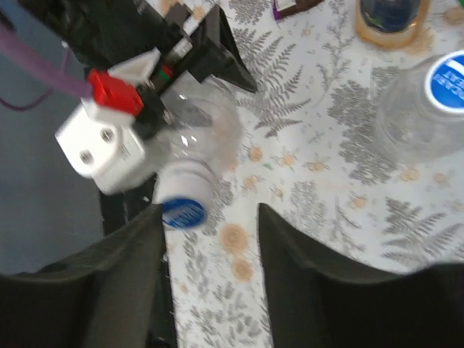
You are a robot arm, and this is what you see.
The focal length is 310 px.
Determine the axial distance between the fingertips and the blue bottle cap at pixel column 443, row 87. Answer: Something like 1.6 in.
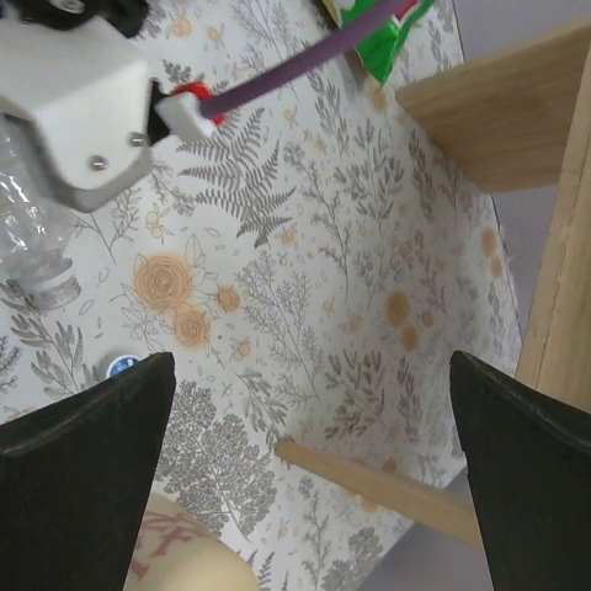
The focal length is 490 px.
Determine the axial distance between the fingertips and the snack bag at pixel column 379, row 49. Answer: Something like 14.5 in.
